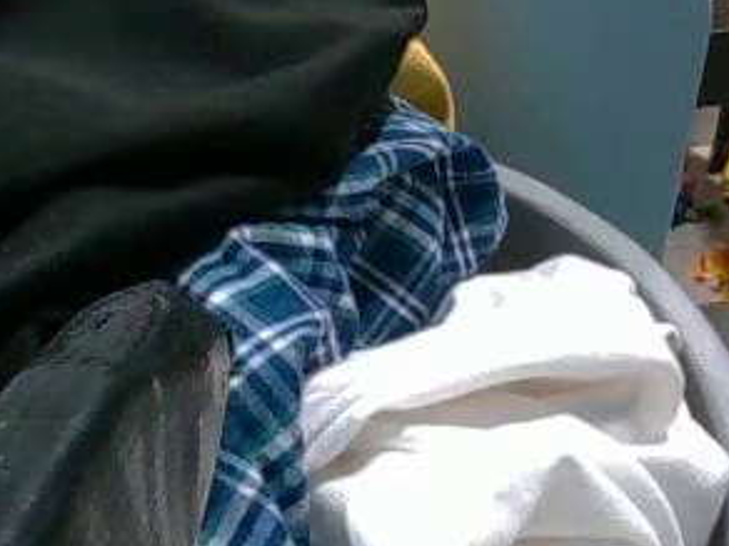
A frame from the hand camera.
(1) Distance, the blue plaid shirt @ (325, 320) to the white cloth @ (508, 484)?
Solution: About 4.6 cm
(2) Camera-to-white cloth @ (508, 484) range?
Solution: About 17.4 cm
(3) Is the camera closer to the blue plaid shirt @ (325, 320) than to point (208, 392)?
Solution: No
